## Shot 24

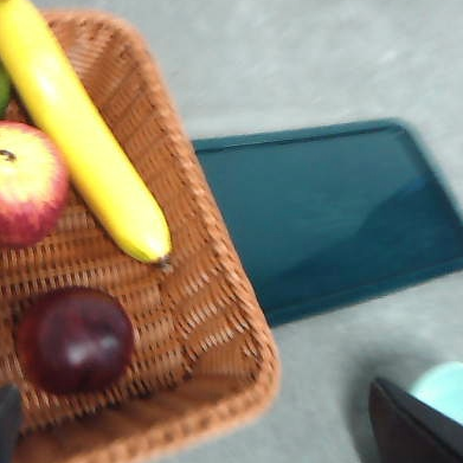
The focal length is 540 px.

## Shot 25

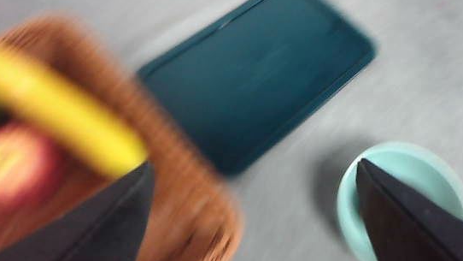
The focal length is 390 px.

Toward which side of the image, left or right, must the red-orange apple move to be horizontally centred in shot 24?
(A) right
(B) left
A
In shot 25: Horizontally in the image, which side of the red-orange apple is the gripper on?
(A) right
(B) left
A
